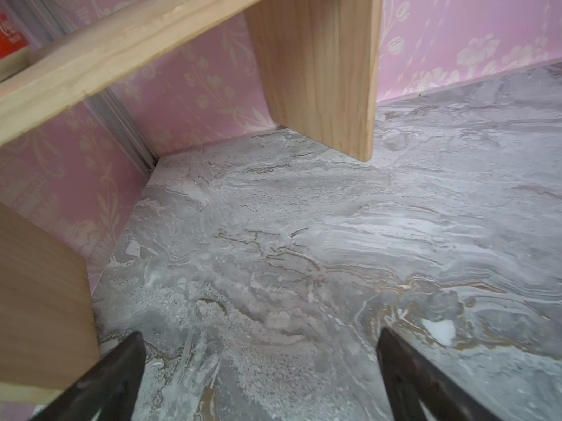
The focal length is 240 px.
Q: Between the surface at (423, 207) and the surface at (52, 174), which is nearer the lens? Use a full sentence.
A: For the surface at (52, 174) versus the surface at (423, 207), closer to the camera is the surface at (423, 207).
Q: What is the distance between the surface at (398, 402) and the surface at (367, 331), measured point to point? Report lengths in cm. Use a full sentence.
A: Taking depth into account, the surface at (398, 402) and the surface at (367, 331) are 12.4 centimeters apart.
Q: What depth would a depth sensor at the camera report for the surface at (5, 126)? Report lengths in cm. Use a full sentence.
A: The camera's distance to the surface at (5, 126) comes out to 9.5 centimeters.
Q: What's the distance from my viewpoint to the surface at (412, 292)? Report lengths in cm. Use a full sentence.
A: The camera's distance to the surface at (412, 292) comes out to 21.5 centimeters.
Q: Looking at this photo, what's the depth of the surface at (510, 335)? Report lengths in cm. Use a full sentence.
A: In camera coordinates, the surface at (510, 335) has a depth of 18.5 centimeters.
